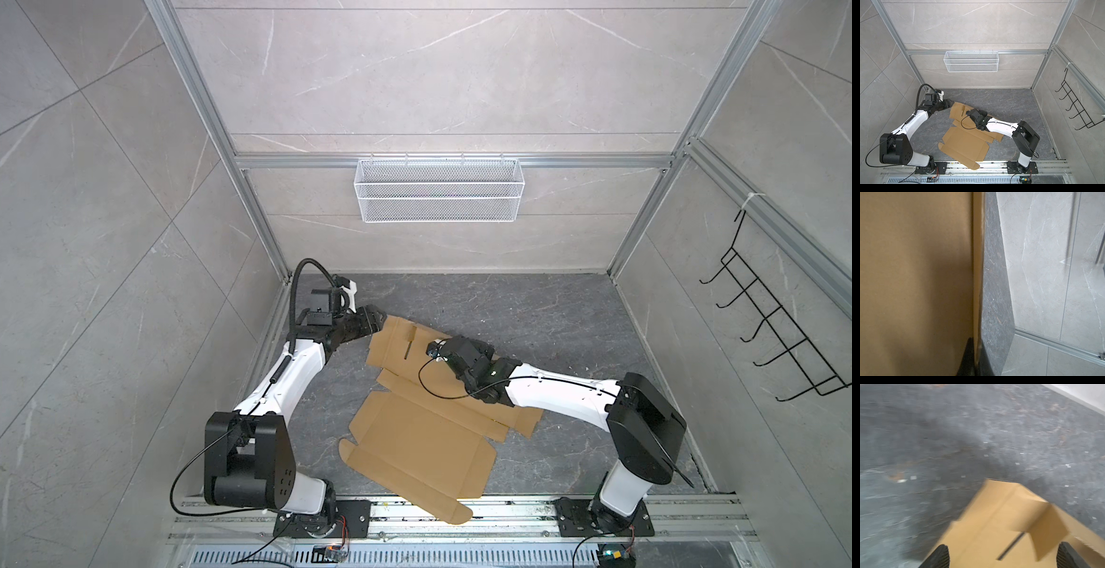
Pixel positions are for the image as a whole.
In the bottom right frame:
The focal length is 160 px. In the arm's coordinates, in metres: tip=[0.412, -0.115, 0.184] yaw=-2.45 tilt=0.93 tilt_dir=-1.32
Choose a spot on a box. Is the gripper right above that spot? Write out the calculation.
Box: at (998, 520)
Where the gripper would land: (943, 537)
Offset right in the picture ~ 0.048 m
Offset up in the picture ~ 0.021 m
Picture right, in the arm's axes = (cos(yaw), sin(yaw)) = (cos(-2.45), sin(-2.45)) = (-0.770, -0.638)
Picture up, in the arm's axes = (-sin(yaw), cos(yaw)) = (0.638, -0.770)
Move = offset right * picture right + offset up * picture up = 0.048 * (-0.770, -0.638) + 0.021 * (0.638, -0.770) = (-0.024, -0.047) m
New position = tip + move = (0.412, -0.115) + (-0.024, -0.047) = (0.388, -0.162) m
Distance to move = sqrt((-0.024)**2 + (-0.047)**2) = 0.053 m
Lined up (within 0.02 m)? 0.053 >= 0.02, so no
